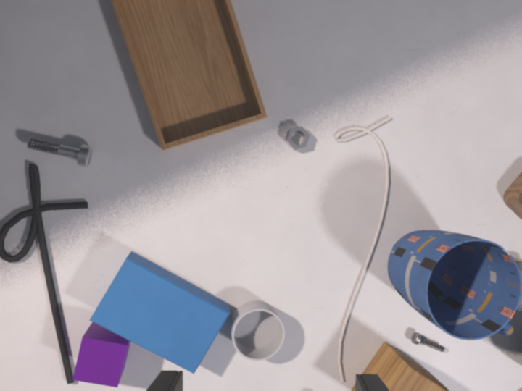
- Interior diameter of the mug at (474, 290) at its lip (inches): 3.1
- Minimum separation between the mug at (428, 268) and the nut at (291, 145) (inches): 5.1
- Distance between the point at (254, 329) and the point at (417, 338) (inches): 6.3
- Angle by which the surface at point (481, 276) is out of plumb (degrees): 4
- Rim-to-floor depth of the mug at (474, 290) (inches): 3.4
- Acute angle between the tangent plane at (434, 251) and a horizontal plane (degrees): 90
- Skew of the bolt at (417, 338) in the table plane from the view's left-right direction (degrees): 24
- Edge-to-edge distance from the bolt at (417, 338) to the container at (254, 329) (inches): 5.2
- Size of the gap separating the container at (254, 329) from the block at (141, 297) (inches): 0.4
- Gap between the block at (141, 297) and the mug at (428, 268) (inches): 6.1
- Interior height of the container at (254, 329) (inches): 0.9
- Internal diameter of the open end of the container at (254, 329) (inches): 1.7
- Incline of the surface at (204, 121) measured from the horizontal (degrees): 0
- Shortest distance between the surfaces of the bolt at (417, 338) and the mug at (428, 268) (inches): 1.2
